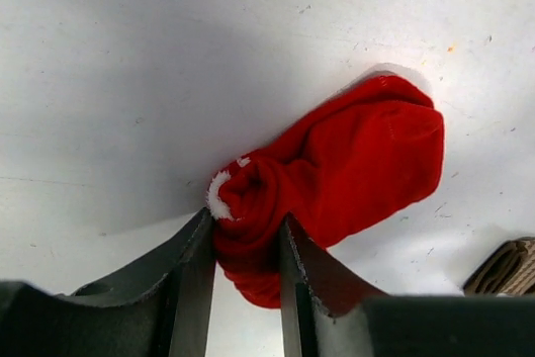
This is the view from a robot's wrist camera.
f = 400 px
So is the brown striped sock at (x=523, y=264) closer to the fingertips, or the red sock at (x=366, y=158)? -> The red sock.
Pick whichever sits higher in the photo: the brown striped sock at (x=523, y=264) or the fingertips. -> The fingertips.
